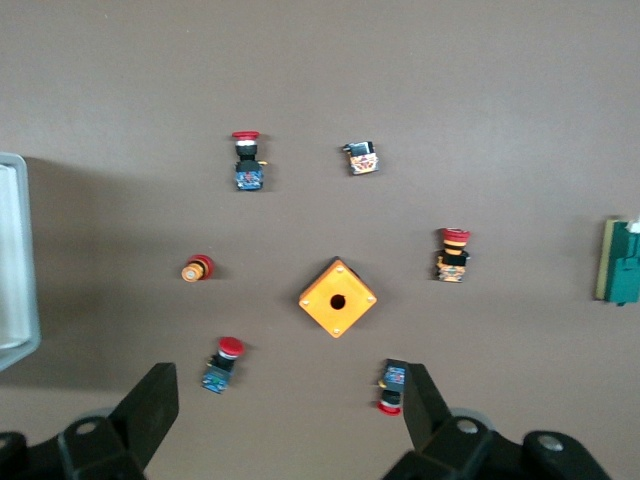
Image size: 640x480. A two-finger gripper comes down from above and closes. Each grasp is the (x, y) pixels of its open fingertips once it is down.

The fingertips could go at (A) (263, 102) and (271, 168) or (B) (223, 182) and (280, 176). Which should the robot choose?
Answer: B

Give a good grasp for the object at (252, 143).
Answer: [[231, 162], [269, 160]]

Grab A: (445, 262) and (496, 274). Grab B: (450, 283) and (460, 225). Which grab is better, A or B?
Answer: B

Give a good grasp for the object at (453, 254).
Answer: [[431, 251], [470, 257]]

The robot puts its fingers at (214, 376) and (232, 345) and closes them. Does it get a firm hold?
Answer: No

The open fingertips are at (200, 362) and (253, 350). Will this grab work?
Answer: Yes

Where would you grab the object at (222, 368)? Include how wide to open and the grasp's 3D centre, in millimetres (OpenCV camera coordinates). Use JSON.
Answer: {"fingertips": [[205, 353], [240, 368]], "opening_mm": 59, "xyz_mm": [-152, 178, 587]}

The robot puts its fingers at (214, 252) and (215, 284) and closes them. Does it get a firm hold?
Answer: No

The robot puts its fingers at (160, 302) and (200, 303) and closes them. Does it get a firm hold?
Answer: No

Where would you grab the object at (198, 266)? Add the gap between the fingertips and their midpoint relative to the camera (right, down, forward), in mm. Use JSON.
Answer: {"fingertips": [[197, 288], [200, 247]], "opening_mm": 61, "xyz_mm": [-179, 34, 558]}

